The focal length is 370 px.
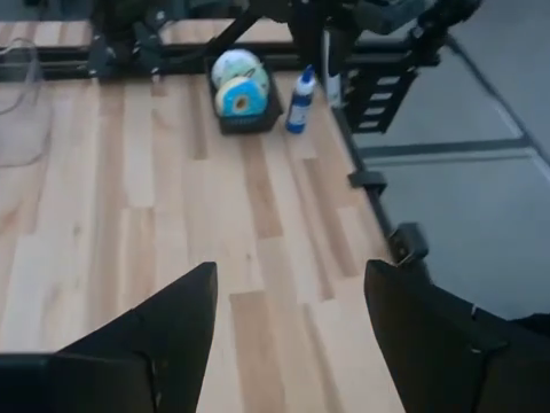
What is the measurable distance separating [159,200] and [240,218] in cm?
12.0

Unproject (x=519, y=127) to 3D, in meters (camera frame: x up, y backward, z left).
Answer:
(0.446, -2.145, -1.389)

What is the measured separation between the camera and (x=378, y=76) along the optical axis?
2.641ft

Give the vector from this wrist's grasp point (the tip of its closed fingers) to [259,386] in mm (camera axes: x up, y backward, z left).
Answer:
(-180, -300, 24)

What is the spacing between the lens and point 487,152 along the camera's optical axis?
6.562ft

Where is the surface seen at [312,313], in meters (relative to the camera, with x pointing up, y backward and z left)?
(-0.135, -0.467, -0.046)

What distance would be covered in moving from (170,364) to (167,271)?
0.431 metres

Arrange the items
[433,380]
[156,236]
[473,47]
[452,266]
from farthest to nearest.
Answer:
[473,47] > [452,266] > [156,236] > [433,380]

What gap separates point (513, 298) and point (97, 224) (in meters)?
1.599

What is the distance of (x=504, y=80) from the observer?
7.890 feet

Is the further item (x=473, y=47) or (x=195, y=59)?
(x=473, y=47)

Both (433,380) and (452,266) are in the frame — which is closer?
(433,380)

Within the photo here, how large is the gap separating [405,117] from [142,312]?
7.239 ft

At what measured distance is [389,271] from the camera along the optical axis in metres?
0.098

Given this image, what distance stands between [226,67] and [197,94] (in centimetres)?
8.9

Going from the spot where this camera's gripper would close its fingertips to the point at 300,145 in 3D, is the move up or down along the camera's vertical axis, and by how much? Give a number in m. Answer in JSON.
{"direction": "up", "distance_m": 0.124}

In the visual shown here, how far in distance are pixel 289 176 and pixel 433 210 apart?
1.324m

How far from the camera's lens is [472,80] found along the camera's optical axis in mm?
2366

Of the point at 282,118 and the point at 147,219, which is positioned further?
the point at 282,118

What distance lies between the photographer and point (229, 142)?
620mm

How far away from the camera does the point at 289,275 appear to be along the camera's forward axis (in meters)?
0.493

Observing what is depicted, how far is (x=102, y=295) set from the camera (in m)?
0.446

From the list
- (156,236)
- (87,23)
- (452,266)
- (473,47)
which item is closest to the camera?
(156,236)

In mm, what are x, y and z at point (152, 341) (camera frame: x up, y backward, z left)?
(-22, -60, 20)

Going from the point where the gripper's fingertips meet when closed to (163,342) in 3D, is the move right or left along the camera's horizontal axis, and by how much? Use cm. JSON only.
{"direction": "left", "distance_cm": 2.5}

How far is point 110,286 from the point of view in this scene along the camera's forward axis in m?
0.453

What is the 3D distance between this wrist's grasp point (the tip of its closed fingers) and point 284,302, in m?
0.375
